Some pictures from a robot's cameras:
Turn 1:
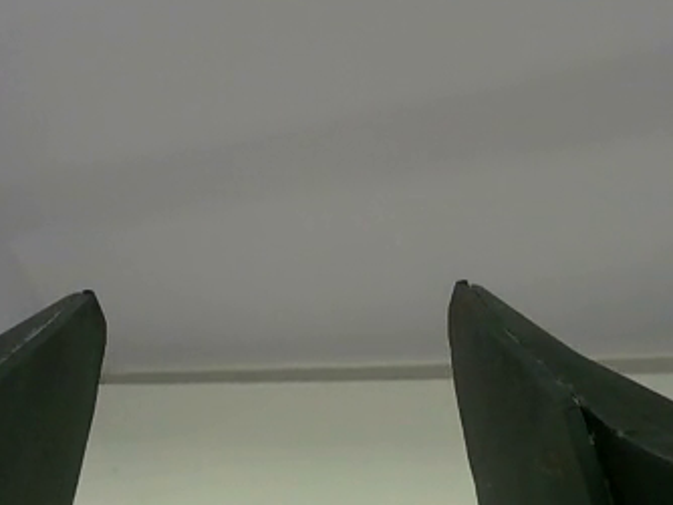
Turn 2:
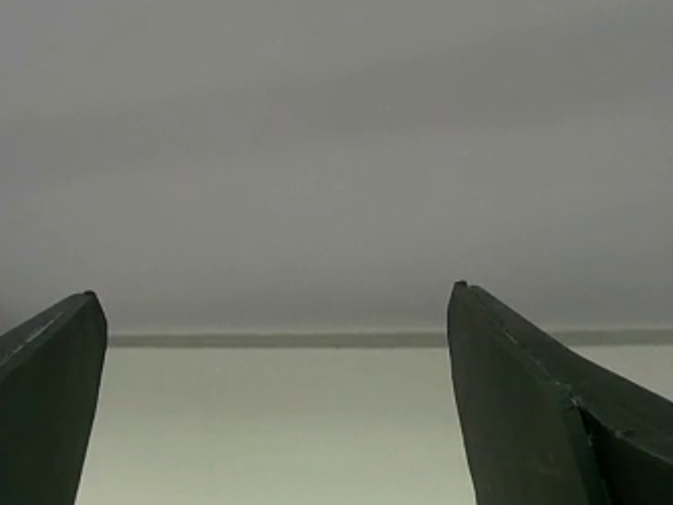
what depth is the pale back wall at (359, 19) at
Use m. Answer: 0.652 m
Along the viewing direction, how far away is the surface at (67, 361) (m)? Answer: 0.125 m
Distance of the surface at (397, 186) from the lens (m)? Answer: 0.739 m
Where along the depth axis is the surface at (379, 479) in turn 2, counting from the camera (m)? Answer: 0.685 m
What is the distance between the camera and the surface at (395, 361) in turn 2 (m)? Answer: 0.801 m
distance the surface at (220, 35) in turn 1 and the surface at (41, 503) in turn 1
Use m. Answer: 0.651 m
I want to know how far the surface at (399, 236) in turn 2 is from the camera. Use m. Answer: 0.774 m
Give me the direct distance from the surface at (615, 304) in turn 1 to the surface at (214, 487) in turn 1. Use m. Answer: 0.424 m
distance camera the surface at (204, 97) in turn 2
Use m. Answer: 0.740 m
